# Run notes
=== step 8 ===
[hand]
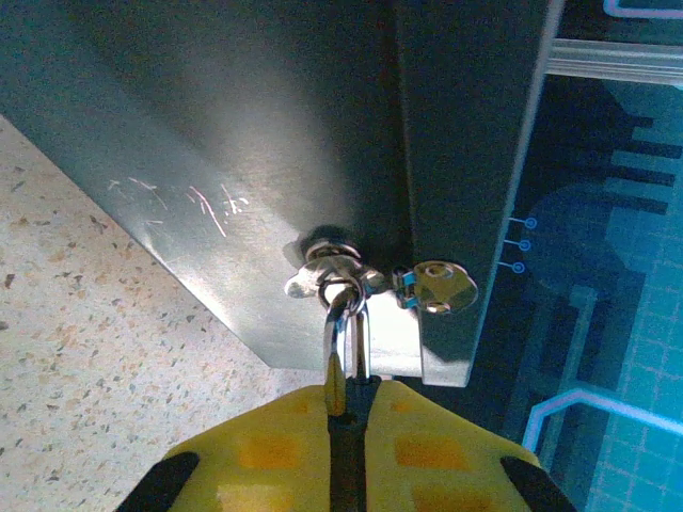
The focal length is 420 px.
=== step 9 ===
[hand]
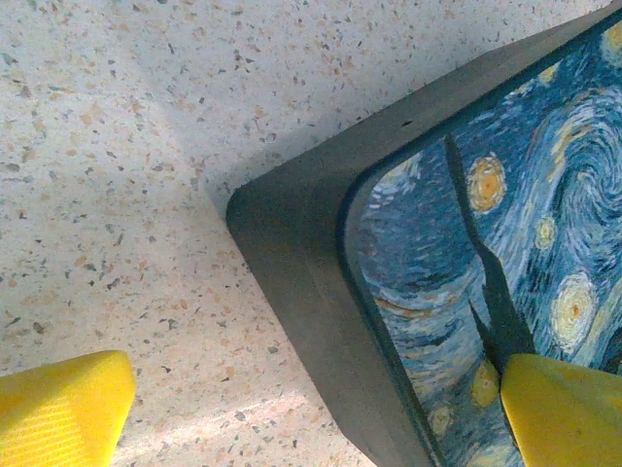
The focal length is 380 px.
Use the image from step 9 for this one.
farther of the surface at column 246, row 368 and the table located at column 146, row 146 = the surface at column 246, row 368
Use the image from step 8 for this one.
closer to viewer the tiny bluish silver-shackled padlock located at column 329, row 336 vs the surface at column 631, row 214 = the tiny bluish silver-shackled padlock located at column 329, row 336
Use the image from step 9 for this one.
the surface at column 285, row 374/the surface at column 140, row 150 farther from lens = the surface at column 285, row 374
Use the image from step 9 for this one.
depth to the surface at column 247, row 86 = 5 inches
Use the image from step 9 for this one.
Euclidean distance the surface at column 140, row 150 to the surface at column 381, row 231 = 3 inches
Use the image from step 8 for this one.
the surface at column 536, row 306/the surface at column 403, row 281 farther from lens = the surface at column 536, row 306
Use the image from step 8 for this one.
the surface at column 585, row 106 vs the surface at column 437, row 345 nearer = the surface at column 437, row 345
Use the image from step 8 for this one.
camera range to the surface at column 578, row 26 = 24 inches
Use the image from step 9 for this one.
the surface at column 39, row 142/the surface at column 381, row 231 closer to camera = the surface at column 381, row 231
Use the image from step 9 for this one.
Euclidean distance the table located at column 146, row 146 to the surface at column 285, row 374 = 4 inches
